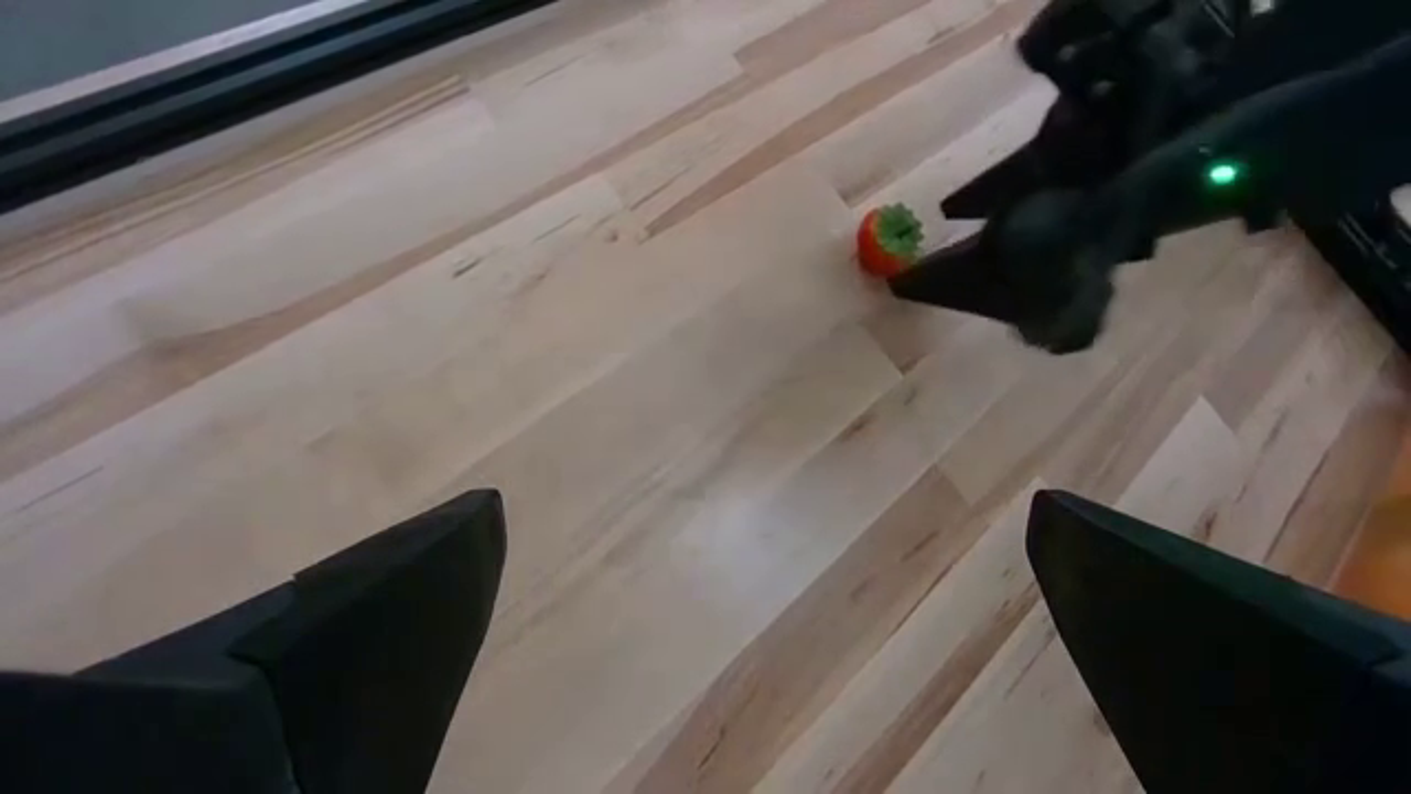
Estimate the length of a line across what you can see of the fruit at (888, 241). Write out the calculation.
Physical size ≈ 3.3 cm
Opposite edges: (858, 241), (922, 241)
Apparent size = 922 - 858 = 64 px
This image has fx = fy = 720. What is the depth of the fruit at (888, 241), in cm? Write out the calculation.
Depth = focal length * physical size / apparent size = 720 * 3.3 / 64 = 37.1 cm
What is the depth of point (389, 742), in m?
0.076
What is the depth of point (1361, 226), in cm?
52.3
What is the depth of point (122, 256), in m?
0.282
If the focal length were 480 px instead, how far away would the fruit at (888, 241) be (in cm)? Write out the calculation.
Depth = focal length * physical size / apparent size = 480 * 3.3 / 64 = 24.8 cm
